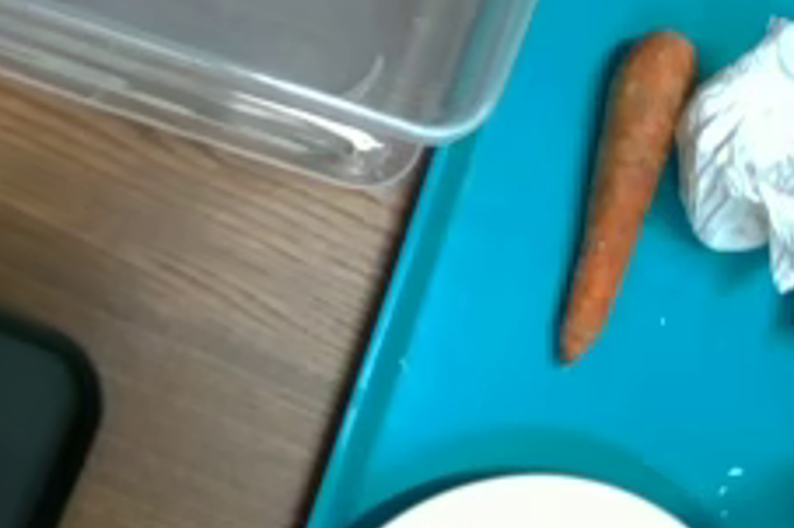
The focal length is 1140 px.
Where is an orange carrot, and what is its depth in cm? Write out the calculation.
Pixel: (662, 61)
Edge pixels: (577, 358), (666, 34)
Size in the image = √((666 − 577)² + (358 − 34)²) = 336 px
Physical size ≈ 12.2 cm
Depth = focal length × physical size ÷ size in the image = 1140 × 12.2 ÷ 336 = 41.4 cm
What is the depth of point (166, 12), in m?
0.410
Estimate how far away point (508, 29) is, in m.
0.322
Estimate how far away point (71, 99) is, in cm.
40.6
